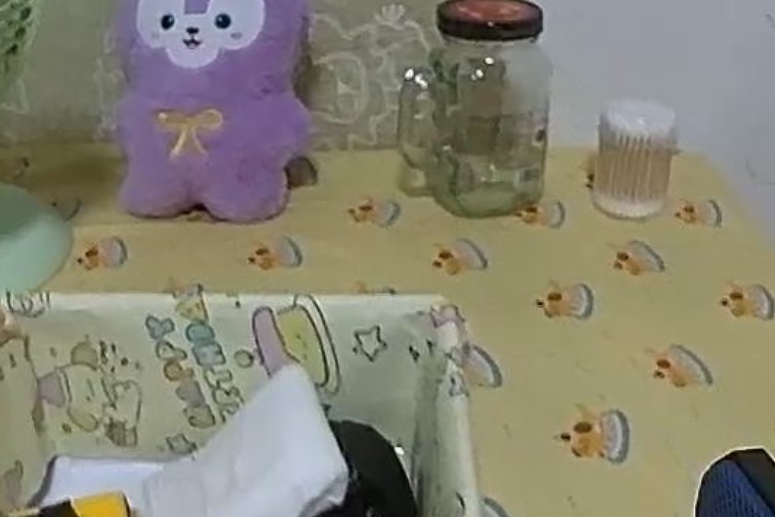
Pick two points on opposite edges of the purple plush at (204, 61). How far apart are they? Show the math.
True size ≈ 12.5 cm
Opposite edges: (121, 61), (298, 61)
Apparent size = 298 - 121 = 177 px
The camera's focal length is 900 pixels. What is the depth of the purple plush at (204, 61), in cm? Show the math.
Distance = focal length · true size / apparent size = 900 · 12.5 / 177 = 63.6 cm
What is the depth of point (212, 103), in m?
0.595
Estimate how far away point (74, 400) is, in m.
0.380
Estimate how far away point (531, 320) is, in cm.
50.9
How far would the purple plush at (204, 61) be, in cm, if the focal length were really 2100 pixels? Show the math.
Distance = focal length · true size / apparent size = 2100 · 12.5 / 177 = 148.3 cm
